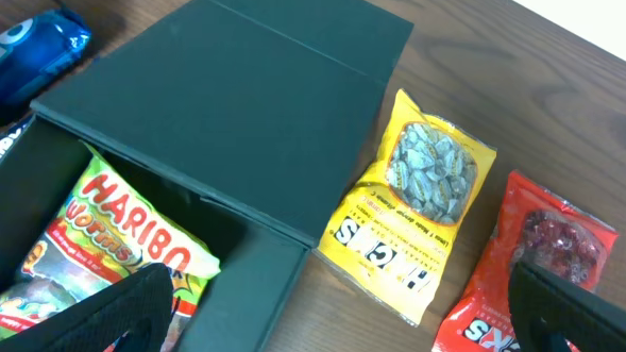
Suppose the camera faces due south. Is the blue Oreo packet at (41,46) on the west or east side of the yellow sweet packet at (391,232)?

east

If you cropped inward from the right edge of this photo, which would be cut off first, the lid or the yellow sweet packet at (391,232)?

the yellow sweet packet

If the blue Oreo packet at (41,46) and the lid swapped places, which one would move leftward in the picture, the blue Oreo packet at (41,46) or the lid?

the lid

With a gradient filter shading the lower part of the frame, which of the yellow sweet packet at (391,232) or the blue Oreo packet at (41,46) receives heavier shading?

the yellow sweet packet

